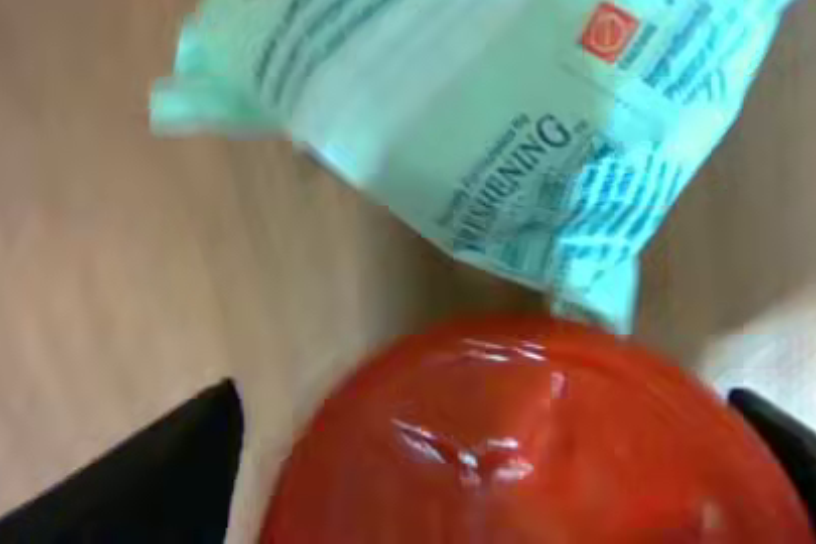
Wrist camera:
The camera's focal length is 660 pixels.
Prompt: how far sideways is the sauce bottle near (516, 444) from the tool tip
Response: Right 0.5 cm.

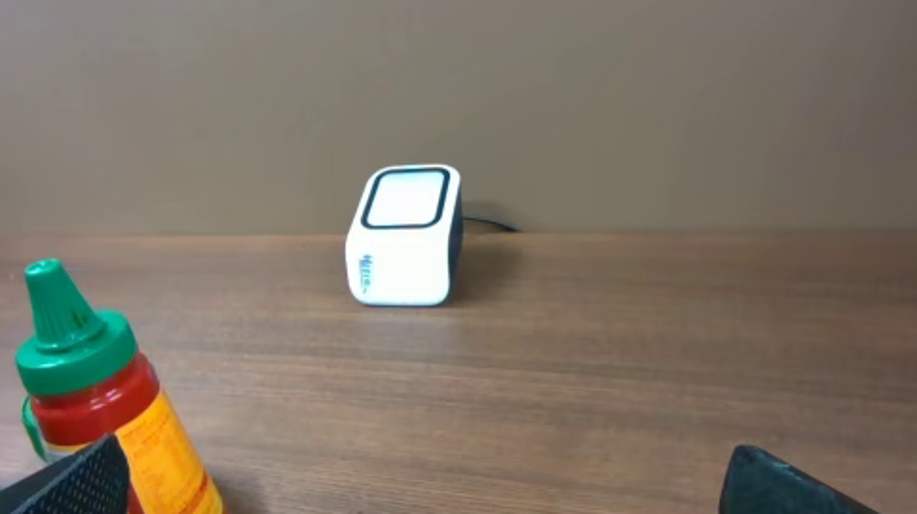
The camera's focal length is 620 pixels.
Prompt: how far sideways is the scanner near (403, 238) from the tool tip
A: right 2.1 cm
B: left 2.1 cm
Response: B

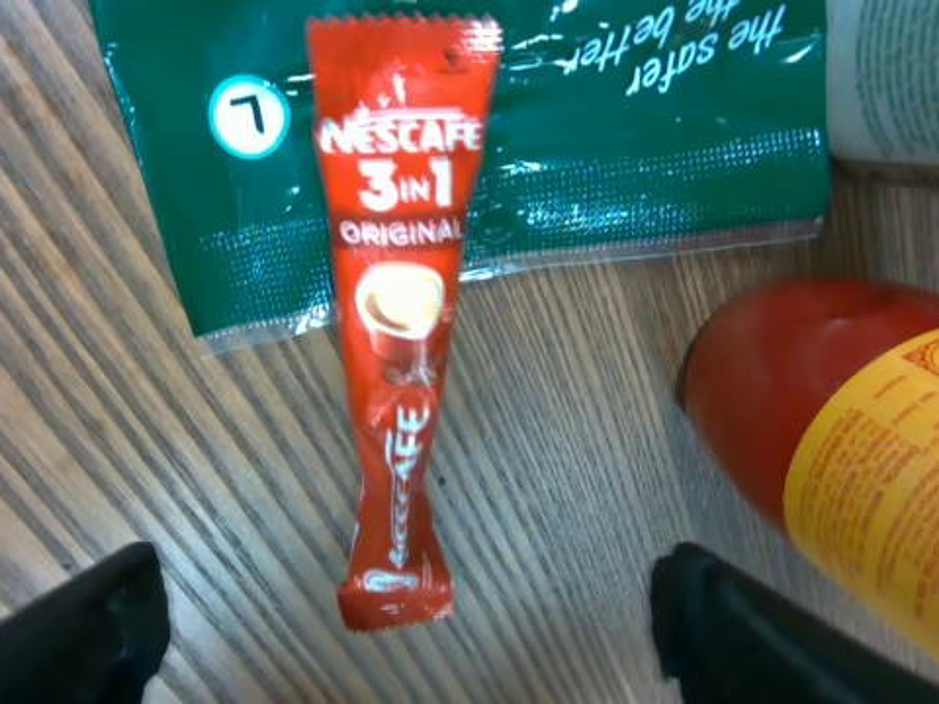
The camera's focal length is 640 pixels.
Prompt: how far sideways is the green packet near (515, 157) from the tool tip
A: left 2.1 cm
B: right 2.1 cm
Response: B

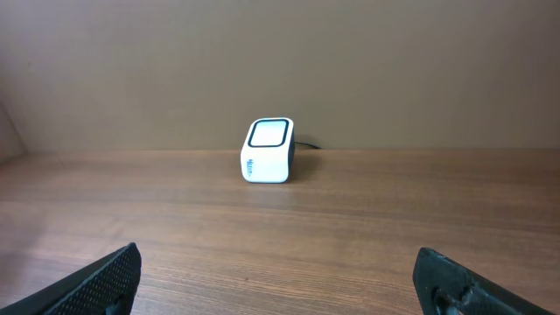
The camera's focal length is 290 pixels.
Prompt: how far sideways is the scanner near (268, 150) from the tool tip
Response: Left 1.9 cm.

